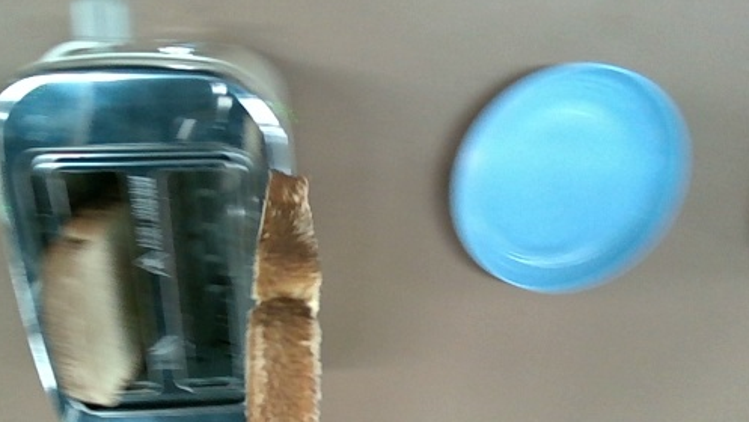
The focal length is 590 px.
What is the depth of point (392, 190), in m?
0.506
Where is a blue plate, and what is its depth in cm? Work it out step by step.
Pixel: (568, 183)
Edge pixels: (570, 64), (570, 290)
Span in the image = 290 - 64 = 226 px
Actual span ~ 19.9 cm
Distance = focal length * actual span / span in the image = 590 * 19.9 / 226 = 52.0 cm
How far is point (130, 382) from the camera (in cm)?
35.9
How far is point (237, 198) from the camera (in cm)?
31.5
